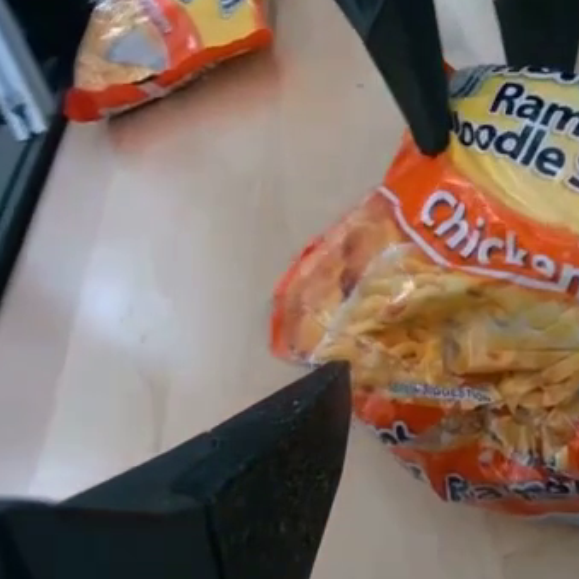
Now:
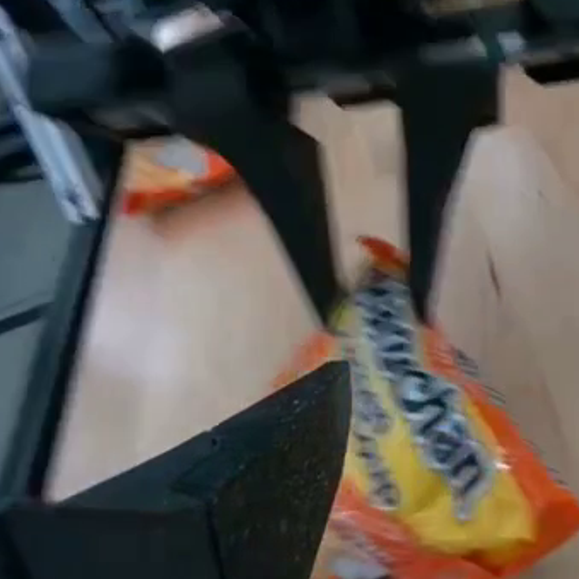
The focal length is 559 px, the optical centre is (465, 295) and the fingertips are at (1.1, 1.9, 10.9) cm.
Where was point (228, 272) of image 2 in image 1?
[201, 189]
